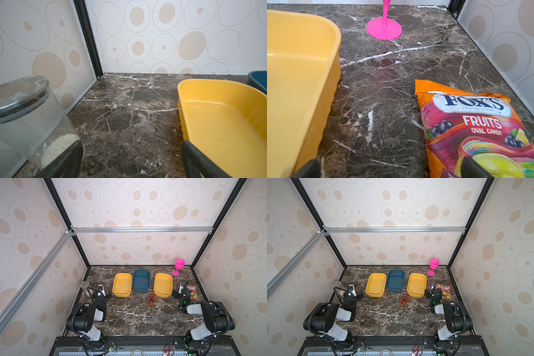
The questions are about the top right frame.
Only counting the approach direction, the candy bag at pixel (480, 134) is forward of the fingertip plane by 4.6 cm.
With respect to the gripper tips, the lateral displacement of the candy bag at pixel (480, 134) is 9.3 cm right.
